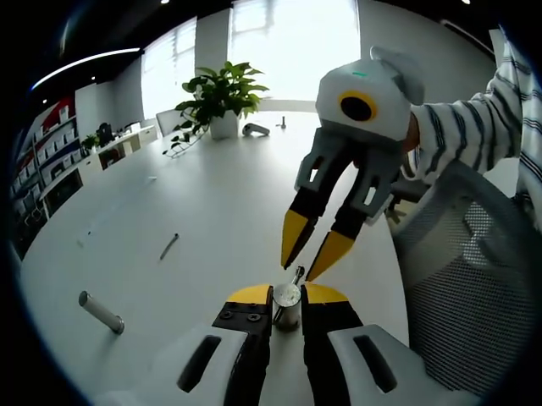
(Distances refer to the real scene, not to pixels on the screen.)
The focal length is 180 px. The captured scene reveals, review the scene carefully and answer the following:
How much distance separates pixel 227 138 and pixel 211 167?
0.34m

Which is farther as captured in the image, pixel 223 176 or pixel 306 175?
pixel 223 176

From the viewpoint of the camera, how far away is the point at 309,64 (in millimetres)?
1713

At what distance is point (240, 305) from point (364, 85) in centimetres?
14.8

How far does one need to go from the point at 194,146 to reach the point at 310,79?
1940 mm

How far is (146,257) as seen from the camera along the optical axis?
0.655 feet

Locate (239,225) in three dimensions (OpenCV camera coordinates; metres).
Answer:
(-0.068, 0.027, 0.266)

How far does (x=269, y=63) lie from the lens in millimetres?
1801

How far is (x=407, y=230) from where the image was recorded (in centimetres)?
22.3

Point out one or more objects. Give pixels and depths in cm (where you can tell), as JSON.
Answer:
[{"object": "mesh chair", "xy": [458, 287]}, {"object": "upright metal pin", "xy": [285, 306], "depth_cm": 11.0}]

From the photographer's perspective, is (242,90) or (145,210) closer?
(145,210)

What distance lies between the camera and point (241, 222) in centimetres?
27.3

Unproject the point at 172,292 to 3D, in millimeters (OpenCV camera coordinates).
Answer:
(-131, 100, 165)

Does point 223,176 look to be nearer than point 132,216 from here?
No

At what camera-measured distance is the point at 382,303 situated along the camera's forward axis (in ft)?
0.52

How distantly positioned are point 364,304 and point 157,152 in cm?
88.1

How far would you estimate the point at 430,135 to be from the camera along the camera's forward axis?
0.14m

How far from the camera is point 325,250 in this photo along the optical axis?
0.435 ft
